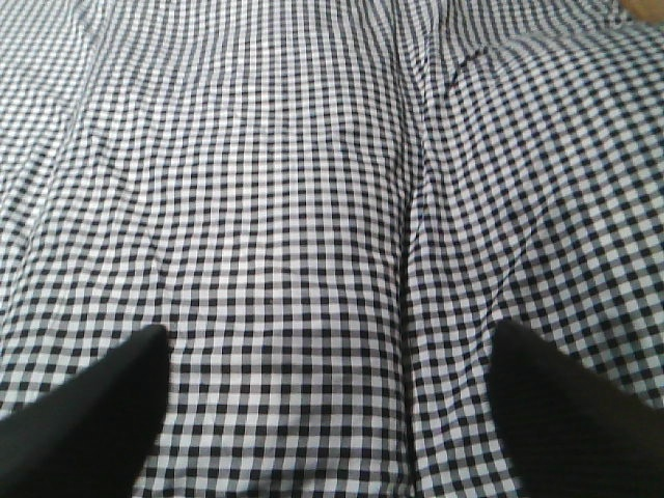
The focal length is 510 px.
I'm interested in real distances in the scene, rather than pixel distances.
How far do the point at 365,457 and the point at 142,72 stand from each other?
0.704m

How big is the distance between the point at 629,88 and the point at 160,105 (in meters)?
0.642

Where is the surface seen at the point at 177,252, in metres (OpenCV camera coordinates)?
(-0.192, 0.024, 0.638)

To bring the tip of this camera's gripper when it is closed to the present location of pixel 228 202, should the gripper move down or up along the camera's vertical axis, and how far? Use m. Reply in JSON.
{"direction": "up", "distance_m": 0.070}

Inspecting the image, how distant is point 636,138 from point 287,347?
0.392 m

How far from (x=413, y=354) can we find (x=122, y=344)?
1.833 feet

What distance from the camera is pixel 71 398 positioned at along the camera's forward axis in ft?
0.263

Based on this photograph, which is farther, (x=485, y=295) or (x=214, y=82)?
(x=214, y=82)

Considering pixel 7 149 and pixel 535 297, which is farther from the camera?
pixel 7 149

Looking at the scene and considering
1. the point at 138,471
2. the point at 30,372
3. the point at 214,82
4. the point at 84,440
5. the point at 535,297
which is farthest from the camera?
the point at 214,82

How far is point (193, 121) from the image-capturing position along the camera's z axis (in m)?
0.782

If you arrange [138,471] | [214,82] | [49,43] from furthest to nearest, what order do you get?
[49,43]
[214,82]
[138,471]

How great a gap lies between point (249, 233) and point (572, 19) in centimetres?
79.8

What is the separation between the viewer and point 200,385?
1.744ft

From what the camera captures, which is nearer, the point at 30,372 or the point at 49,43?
the point at 30,372

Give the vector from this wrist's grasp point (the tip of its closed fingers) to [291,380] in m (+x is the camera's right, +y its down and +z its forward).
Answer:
(-0.043, 0.123, 0.412)

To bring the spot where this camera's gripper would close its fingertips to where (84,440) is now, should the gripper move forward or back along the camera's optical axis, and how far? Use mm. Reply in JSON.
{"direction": "back", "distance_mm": 38}

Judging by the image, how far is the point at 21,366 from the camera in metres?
0.550

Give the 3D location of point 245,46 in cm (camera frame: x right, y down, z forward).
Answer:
(-15.1, -32.4, 89.3)

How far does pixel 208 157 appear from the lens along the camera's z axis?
2.393 feet

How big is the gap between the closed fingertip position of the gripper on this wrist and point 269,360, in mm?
441

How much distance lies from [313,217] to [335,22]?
1.486 ft

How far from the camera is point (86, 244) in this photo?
648mm

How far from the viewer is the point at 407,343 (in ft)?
2.064

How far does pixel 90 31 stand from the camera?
104.1 centimetres

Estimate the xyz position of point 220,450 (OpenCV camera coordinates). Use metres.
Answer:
(-0.109, 0.212, 0.501)

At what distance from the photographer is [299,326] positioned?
56.7 centimetres
